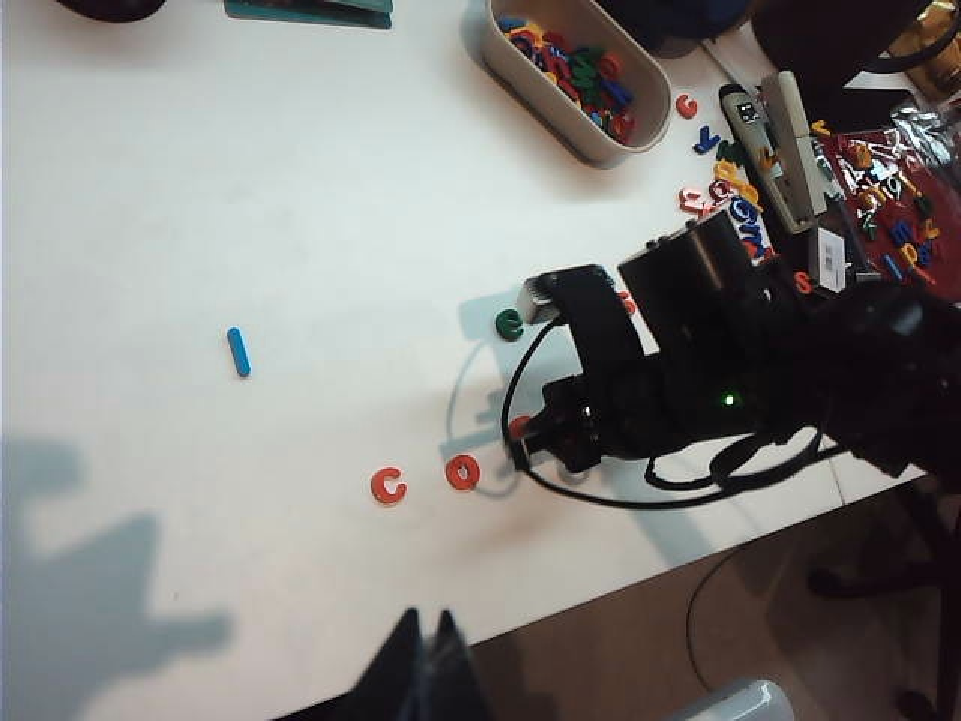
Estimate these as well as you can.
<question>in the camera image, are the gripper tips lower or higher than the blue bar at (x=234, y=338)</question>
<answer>Lower.</answer>
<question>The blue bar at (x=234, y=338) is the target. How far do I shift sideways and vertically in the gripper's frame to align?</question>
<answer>159mm left, then 119mm down.</answer>
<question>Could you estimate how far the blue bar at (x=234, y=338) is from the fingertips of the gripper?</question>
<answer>380mm.</answer>
